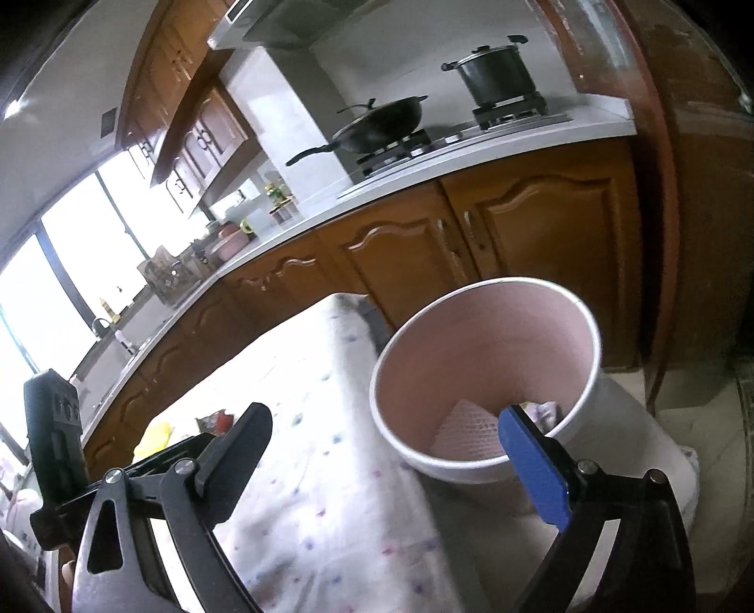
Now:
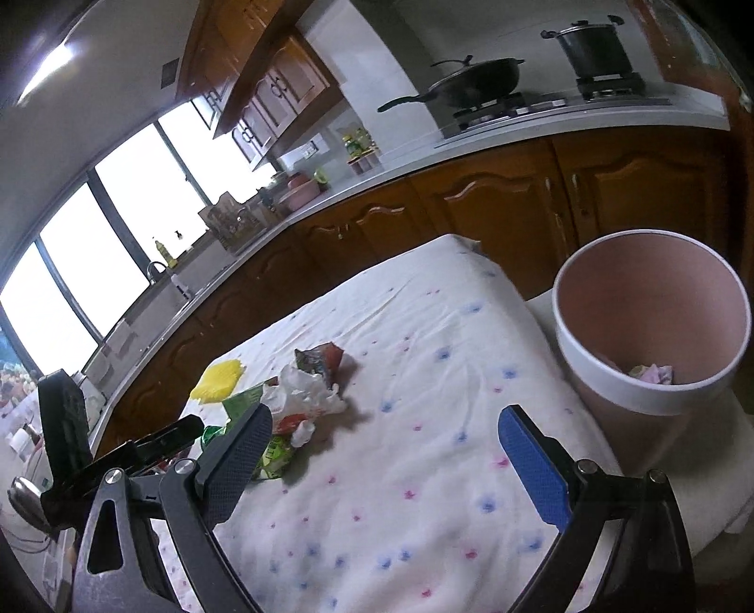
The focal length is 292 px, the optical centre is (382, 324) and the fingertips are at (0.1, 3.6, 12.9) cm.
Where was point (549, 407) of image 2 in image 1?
[360, 470]
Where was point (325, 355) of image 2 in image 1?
[219, 421]
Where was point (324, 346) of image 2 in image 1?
[218, 413]
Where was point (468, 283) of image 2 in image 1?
[327, 351]
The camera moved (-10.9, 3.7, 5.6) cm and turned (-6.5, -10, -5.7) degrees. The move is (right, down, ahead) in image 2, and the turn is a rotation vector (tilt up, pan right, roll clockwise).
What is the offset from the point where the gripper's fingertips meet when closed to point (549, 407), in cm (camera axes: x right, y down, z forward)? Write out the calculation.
Match in image 1: (360, 470)
Lens distortion: too large to triangulate
Estimated depth ~ 17.7 cm
Right of the camera ~ 11.8 cm
Down from the camera ~ 5.9 cm
Offset = (right, down, depth) - fingertips = (11.8, 5.9, 17.7) - (0.1, 3.6, 12.9) = (11.7, 2.3, 4.8) cm
If I closed now, would that point be between the fingertips? no
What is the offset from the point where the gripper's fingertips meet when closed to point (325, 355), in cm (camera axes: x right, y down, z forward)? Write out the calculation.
Match in image 1: (219, 421)
Lens distortion: too large to triangulate
Estimated depth ~ 33.5 cm
Right of the camera ~ -6.7 cm
Down from the camera ~ 3.6 cm
Offset = (right, down, depth) - fingertips = (-6.7, 3.6, 33.5) - (0.1, 3.6, 12.9) = (-6.8, 0.0, 20.6) cm
If I closed now, would that point be between the fingertips? no
